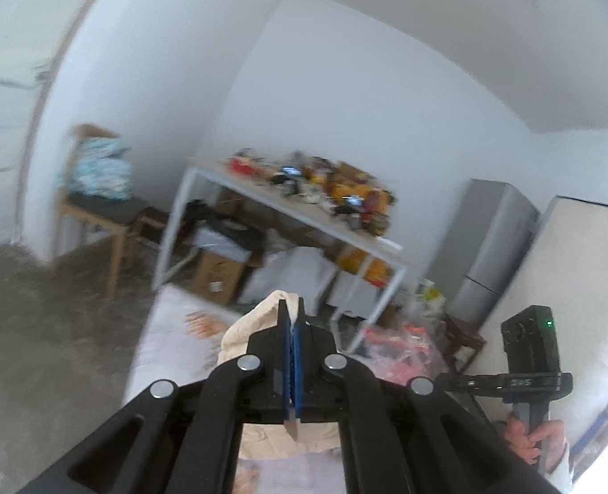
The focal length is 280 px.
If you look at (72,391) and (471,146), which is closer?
(72,391)

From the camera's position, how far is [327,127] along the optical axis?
7.549 ft

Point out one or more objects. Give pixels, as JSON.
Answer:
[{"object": "whitish sleeve", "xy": [561, 469]}]

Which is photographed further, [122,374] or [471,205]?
[471,205]

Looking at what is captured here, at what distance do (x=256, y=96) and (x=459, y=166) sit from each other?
2106 mm

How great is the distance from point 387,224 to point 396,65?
1774mm

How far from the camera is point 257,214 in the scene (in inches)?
83.45

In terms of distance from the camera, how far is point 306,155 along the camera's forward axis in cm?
235.1

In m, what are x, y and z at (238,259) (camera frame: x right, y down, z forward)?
(-0.356, 0.068, 1.479)

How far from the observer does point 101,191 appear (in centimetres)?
99.4

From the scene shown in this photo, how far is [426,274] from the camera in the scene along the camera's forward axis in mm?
2642

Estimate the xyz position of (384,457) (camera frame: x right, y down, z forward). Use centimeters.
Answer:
(1.8, 4.5, 4.5)

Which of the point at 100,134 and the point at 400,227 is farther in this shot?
the point at 400,227

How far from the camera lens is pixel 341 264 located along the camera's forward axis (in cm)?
212.4

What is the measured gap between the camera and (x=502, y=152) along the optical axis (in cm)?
236.1

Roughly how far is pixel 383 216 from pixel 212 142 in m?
1.669

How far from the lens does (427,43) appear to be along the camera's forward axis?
6.683ft

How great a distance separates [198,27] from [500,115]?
121.04 inches
